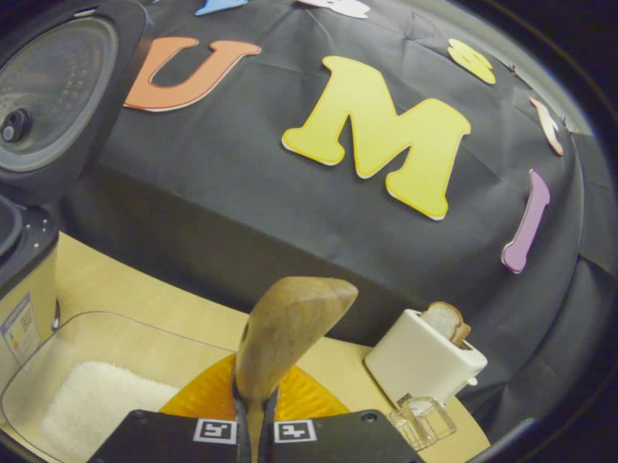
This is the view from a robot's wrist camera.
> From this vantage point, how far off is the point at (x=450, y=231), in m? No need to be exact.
The distance between the lens and the point at (x=450, y=231) is 0.48 m.
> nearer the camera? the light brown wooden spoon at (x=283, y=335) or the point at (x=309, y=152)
Of the point at (x=309, y=152) and the light brown wooden spoon at (x=283, y=335), the one nearer the lens is the light brown wooden spoon at (x=283, y=335).
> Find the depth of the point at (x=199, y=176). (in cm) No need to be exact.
In this image, the depth of the point at (x=199, y=176) is roughly 43 cm.
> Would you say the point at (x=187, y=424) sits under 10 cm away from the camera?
yes
